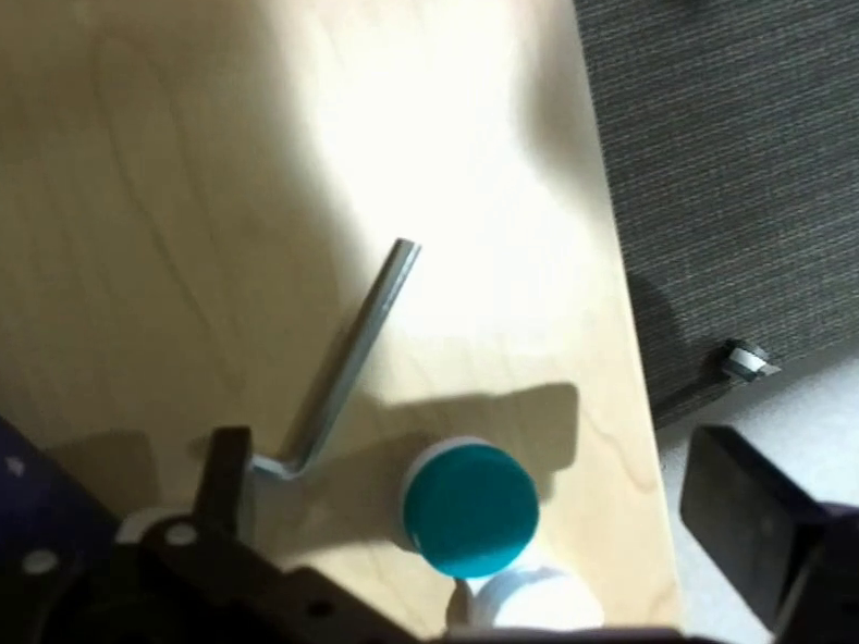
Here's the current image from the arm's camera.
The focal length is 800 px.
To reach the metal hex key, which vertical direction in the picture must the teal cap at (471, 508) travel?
up
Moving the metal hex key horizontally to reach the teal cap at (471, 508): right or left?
right
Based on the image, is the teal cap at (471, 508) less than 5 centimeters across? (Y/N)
Y
